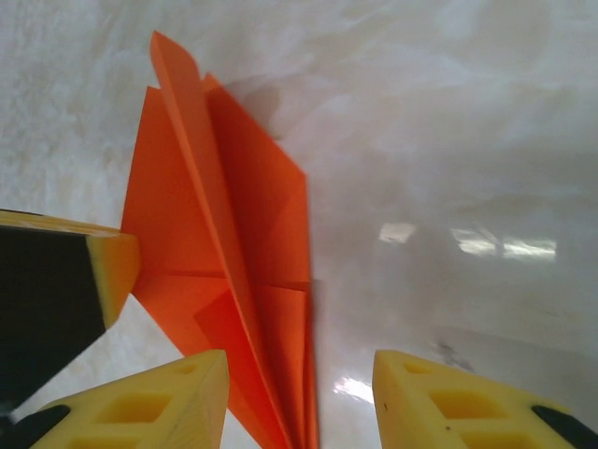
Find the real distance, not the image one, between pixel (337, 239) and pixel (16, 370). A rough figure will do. Pixel (337, 239) and pixel (16, 370) sit about 11cm from each other.
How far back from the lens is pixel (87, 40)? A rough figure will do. In this image, the depth of pixel (87, 40) is roughly 29cm.
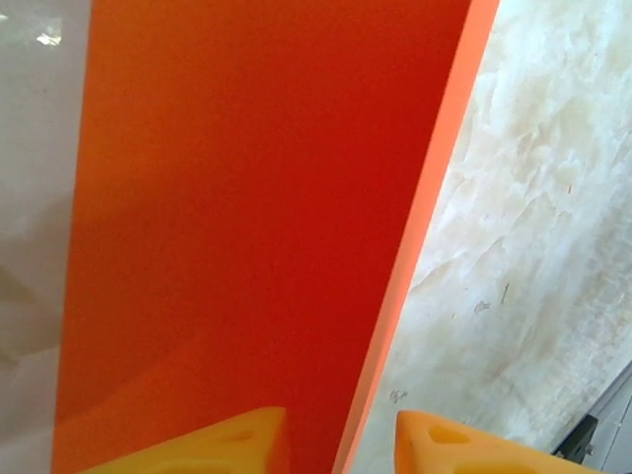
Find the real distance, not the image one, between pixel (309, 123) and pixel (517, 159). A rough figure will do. Pixel (309, 123) and pixel (517, 159) sit about 10cm from each other.
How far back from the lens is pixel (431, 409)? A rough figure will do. In this image, the depth of pixel (431, 409) is roughly 21cm.
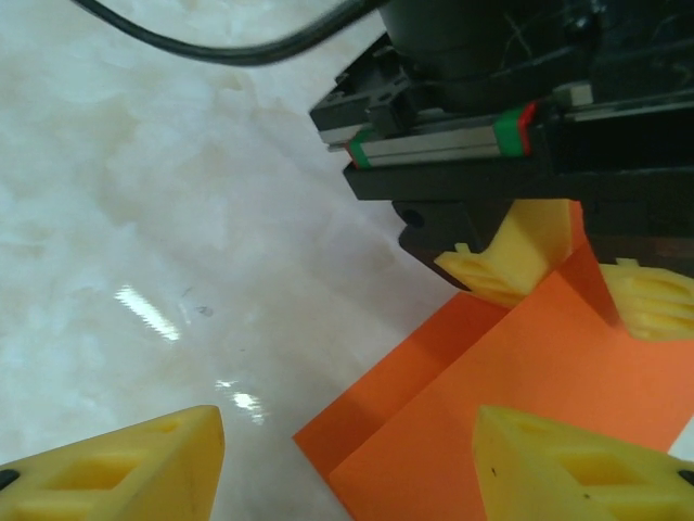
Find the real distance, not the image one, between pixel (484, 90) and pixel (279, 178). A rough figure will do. Pixel (484, 90) and pixel (279, 178) sit about 12cm from each other.
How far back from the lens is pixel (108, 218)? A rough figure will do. In this image, the depth of pixel (108, 218) is roughly 16cm.
